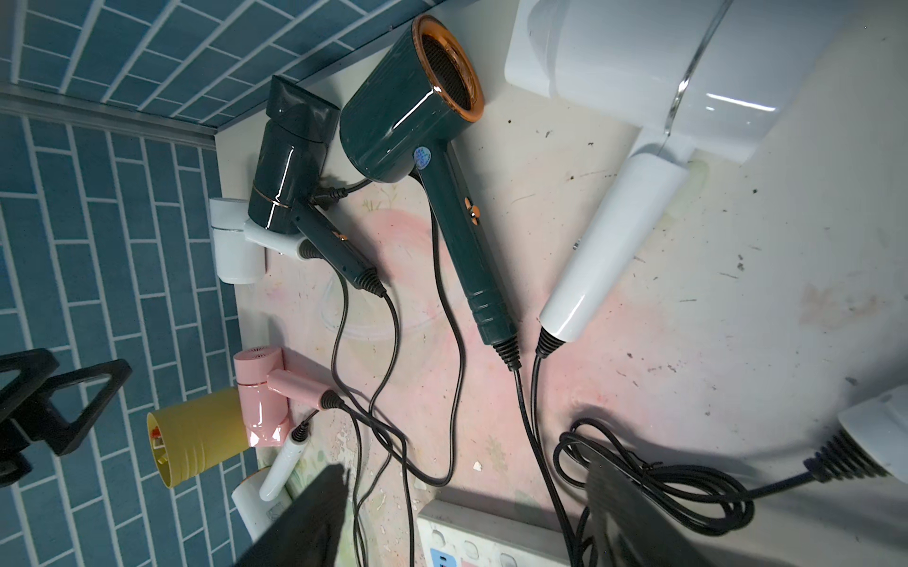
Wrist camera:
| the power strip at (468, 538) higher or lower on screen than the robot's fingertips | lower |
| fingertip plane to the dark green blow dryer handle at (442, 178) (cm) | 21 |
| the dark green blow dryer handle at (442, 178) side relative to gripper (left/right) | left |
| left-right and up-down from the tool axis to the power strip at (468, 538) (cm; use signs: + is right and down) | [1, 25] |
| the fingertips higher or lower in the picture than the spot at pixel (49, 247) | lower |
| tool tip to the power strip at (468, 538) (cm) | 27 |
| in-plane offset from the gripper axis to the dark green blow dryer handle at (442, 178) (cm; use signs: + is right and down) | [-1, -5] |
